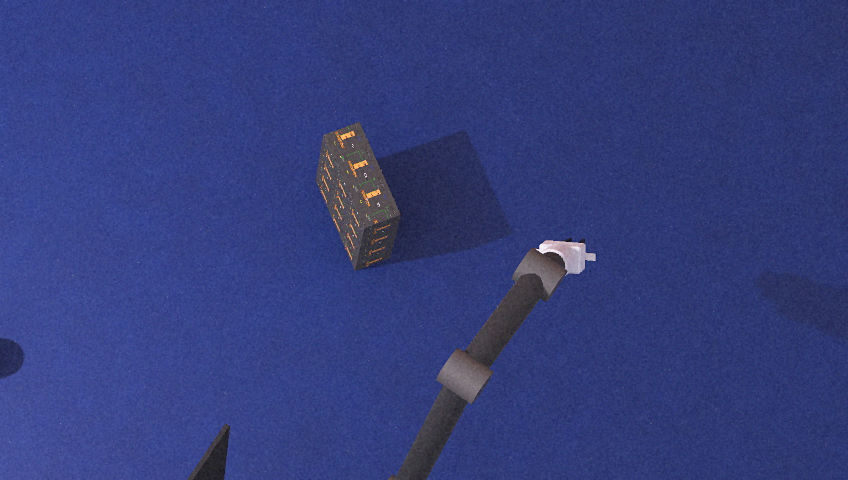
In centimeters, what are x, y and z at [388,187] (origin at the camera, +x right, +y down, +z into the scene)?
(-5.5, -8.1, 465.3)

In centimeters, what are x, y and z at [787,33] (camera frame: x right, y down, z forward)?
(60.6, -34.4, 502.8)

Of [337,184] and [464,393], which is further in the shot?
[337,184]

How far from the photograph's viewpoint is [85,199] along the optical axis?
4816 millimetres

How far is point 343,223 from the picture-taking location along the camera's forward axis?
4.769 meters

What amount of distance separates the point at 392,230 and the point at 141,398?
47.3 centimetres

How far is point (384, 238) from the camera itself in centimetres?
471.9

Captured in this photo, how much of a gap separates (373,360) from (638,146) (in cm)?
57.5

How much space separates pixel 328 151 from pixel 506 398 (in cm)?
48.6

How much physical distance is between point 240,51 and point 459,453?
760mm

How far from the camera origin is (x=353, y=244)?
4753 millimetres

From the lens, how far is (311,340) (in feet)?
15.657

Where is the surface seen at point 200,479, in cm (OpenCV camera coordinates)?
(-31.8, 34.1, 429.3)

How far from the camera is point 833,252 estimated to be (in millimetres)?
4904

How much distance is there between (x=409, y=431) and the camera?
473.7 centimetres

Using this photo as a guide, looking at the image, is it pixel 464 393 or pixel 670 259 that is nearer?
pixel 464 393

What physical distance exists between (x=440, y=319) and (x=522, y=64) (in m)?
0.466

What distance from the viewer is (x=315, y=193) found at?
4856 mm

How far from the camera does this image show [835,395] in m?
4.822

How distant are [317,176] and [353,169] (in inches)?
7.38
